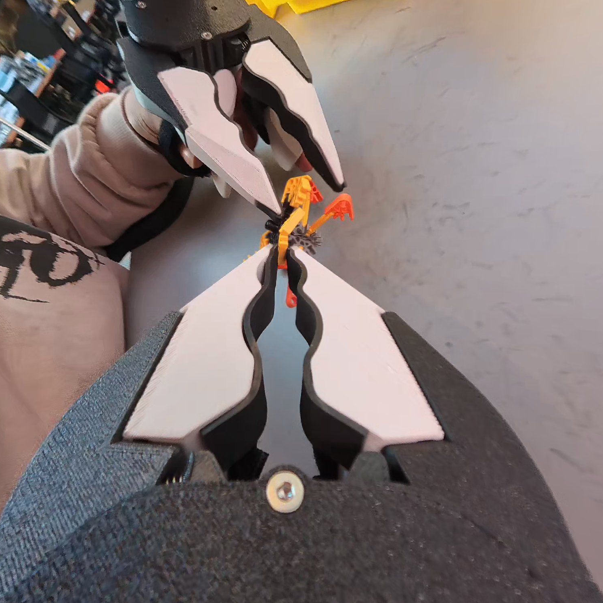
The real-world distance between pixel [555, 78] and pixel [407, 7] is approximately 143 mm.
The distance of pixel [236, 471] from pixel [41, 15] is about 5143 mm.
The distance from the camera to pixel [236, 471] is 172 mm.
